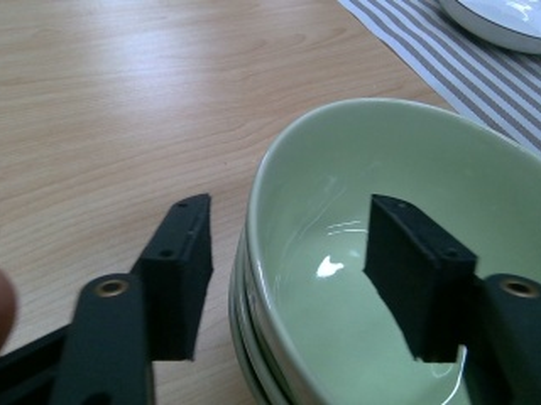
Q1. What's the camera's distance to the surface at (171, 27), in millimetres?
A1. Looks like 325 millimetres.

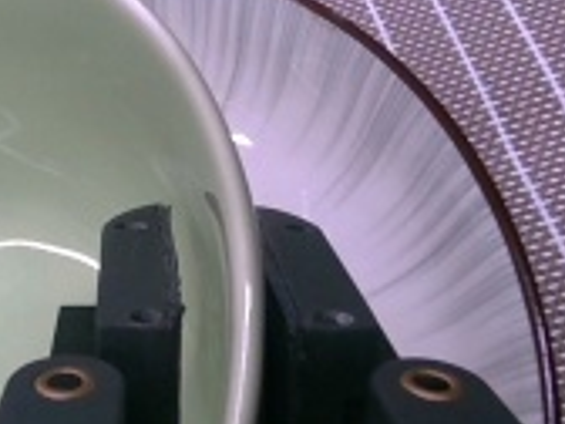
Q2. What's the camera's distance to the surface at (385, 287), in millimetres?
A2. Looks like 129 millimetres.

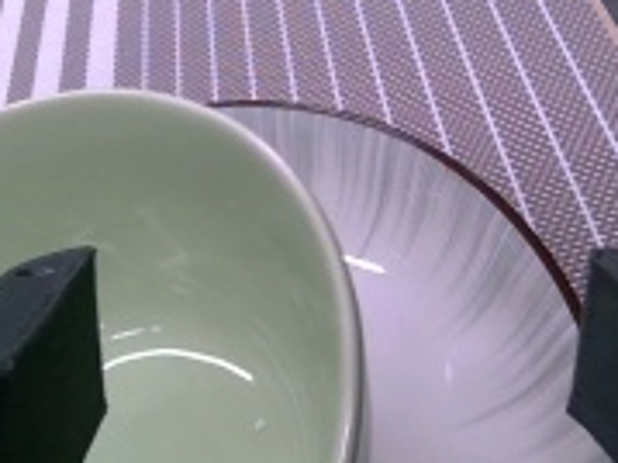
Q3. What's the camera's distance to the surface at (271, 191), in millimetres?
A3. Looks like 118 millimetres.

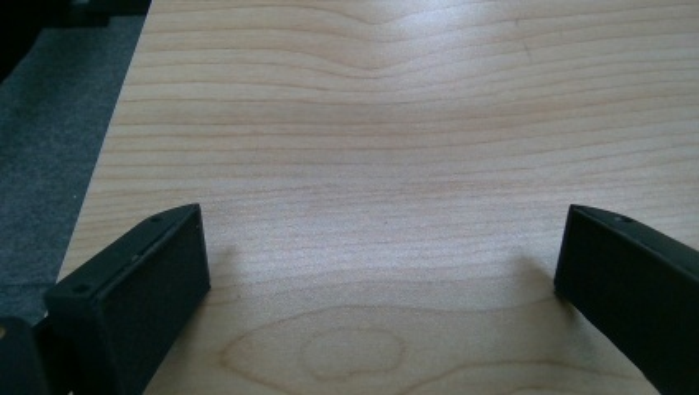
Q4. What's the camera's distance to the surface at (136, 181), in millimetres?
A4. Looks like 110 millimetres.

